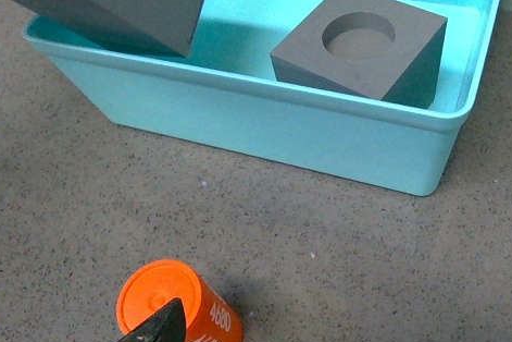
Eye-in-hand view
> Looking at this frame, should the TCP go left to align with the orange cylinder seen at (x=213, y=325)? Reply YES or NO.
YES
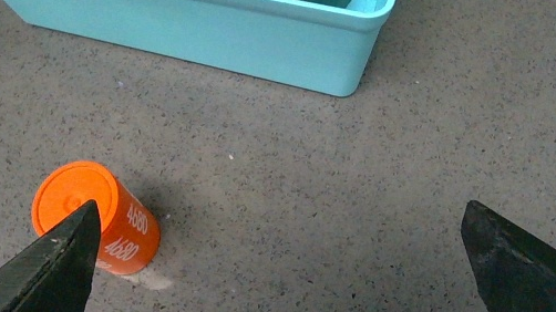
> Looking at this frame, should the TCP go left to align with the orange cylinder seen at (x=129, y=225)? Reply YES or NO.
YES
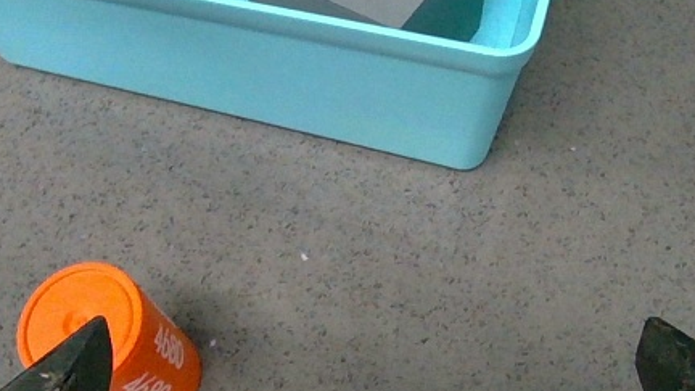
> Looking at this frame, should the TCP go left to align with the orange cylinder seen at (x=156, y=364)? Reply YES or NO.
YES
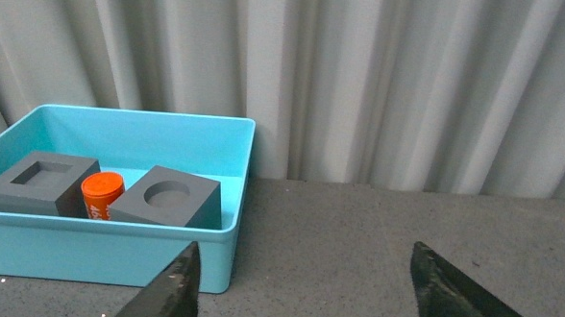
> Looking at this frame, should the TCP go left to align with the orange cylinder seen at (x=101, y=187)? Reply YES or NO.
YES
